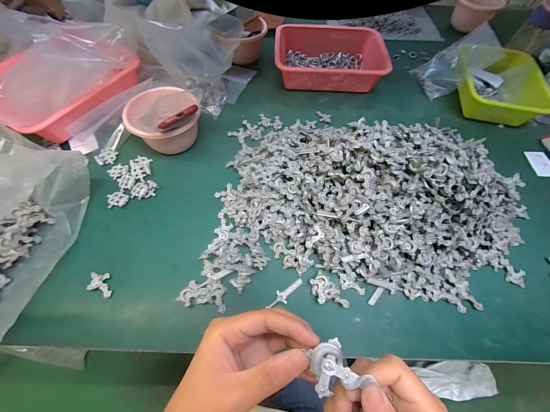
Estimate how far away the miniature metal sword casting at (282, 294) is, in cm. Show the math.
Edges: (264, 308), (301, 279)
True span ≈ 7.8 cm
Apparent span = √((301 − 264)² + (308 − 279)²) = 47 px
Focal length ≈ 240 px
Distance from the camera = focal length × true span ÷ apparent span = 240 × 7.8 ÷ 47 = 39.8 cm
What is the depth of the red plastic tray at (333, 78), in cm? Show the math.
Edges: (274, 57), (392, 62)
True span ≈ 34.0 cm
Apparent span = √((392 − 274)² + (62 − 57)²) = 118 px
Distance from the camera = focal length × true span ÷ apparent span = 240 × 34.0 ÷ 118 = 69.2 cm
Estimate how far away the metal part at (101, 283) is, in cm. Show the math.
Edges: (86, 290), (111, 290)
True span ≈ 4.2 cm
Apparent span = 111 − 86 = 25 px
Distance from the camera = focal length × true span ÷ apparent span = 240 × 4.2 ÷ 25 = 40.3 cm
